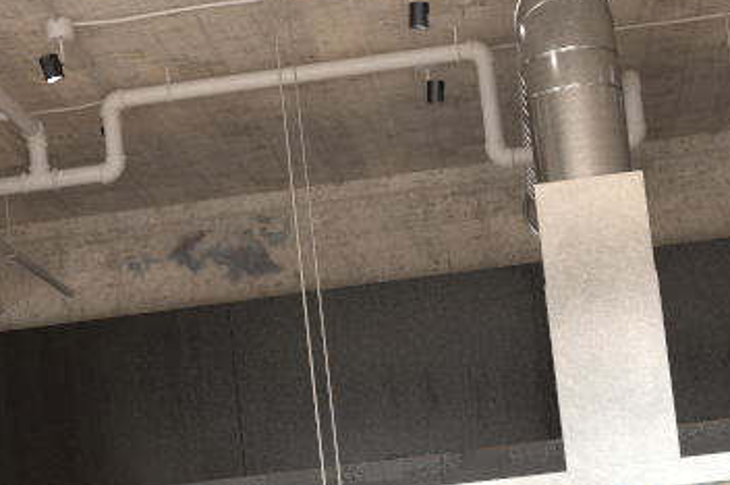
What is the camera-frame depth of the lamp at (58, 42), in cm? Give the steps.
Opposite edges: (61, 16), (52, 84)
True span parallel to the image plane ≈ 26.1 cm
Span in the image = sqrt((61 - 52)^2 + (84 - 16)^2) = 69 px
Focal length ≈ 1840 px
Depth = focal length * true span / span in the image = 1840 * 26.1 / 69 = 696.0 cm
